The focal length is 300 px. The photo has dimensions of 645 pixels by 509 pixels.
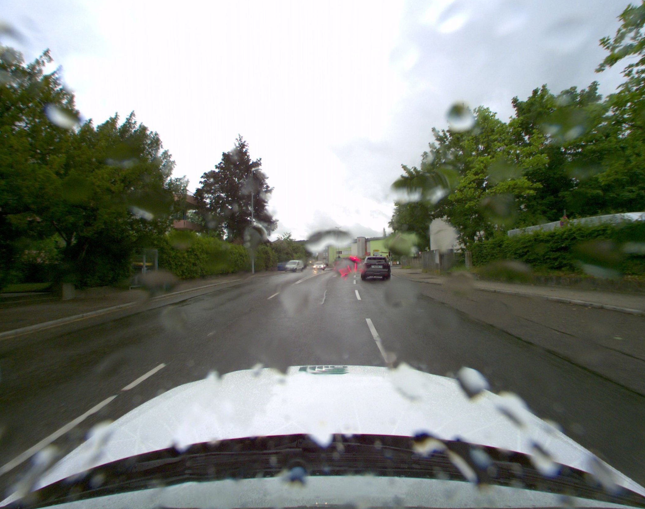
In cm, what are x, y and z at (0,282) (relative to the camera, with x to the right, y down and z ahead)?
(-310, 26, 283)

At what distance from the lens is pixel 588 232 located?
10453 millimetres

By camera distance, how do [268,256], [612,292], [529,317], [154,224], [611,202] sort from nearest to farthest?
[529,317]
[612,292]
[154,224]
[611,202]
[268,256]

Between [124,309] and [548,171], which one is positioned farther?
[548,171]

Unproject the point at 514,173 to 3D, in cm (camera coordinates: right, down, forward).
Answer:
(1017, -425, 1592)

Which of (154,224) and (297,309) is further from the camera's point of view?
(154,224)

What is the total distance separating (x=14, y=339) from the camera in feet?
9.51

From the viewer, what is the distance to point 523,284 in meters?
12.5

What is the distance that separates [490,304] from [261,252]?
102 feet

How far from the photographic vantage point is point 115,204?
9913 millimetres

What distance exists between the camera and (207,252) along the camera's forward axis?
75.1 ft

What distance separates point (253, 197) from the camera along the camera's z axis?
32652 millimetres

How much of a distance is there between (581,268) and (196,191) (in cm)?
3277

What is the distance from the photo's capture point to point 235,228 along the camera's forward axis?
33.2 metres

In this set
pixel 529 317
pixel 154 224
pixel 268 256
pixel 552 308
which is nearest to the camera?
pixel 529 317

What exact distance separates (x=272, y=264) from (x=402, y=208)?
22886mm

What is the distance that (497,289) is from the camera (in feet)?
37.0

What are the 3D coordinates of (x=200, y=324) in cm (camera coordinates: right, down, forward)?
(-287, 160, 696)

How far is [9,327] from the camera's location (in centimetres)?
286

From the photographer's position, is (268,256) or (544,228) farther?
(268,256)

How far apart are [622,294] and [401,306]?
6271 mm

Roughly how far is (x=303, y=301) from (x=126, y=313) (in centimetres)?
539

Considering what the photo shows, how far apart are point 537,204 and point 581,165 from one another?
2.75 metres
